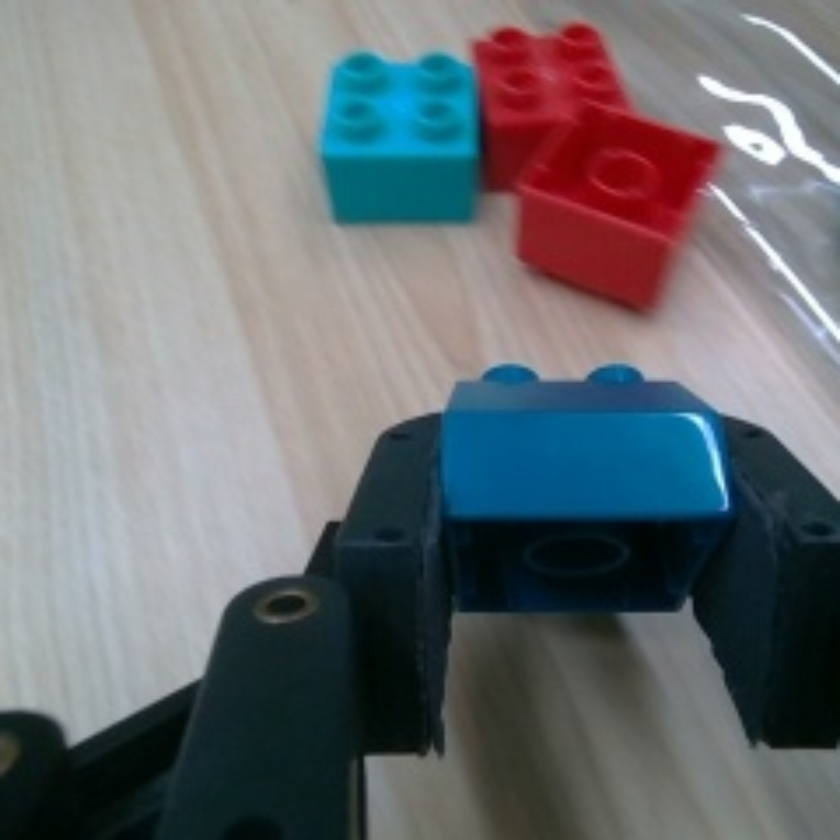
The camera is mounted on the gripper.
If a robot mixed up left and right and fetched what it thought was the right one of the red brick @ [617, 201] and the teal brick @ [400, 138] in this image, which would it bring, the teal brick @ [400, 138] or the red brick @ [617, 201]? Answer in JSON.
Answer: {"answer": "the teal brick"}
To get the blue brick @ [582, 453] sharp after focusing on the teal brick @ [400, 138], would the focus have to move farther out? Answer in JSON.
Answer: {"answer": "no"}
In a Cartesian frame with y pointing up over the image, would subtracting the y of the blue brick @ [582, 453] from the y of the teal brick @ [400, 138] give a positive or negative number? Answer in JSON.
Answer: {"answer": "positive"}
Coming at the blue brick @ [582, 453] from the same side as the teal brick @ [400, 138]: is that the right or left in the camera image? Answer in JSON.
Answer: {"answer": "left"}
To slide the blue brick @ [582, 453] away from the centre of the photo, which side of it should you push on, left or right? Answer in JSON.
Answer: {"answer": "left"}
